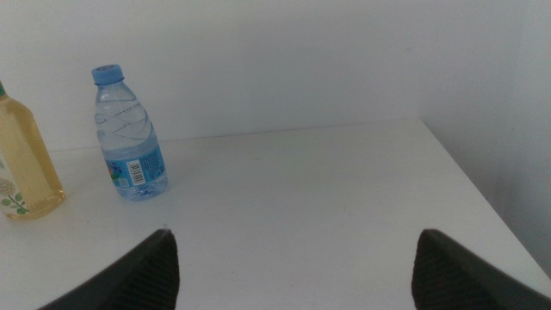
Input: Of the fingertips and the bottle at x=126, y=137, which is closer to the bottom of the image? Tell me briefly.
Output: The fingertips are closer to the bottom edge than the bottle at x=126, y=137.
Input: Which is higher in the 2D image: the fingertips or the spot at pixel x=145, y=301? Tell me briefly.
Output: The fingertips are higher in the 2D image.
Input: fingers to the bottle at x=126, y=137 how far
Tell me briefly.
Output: 15.4 inches in a straight line.
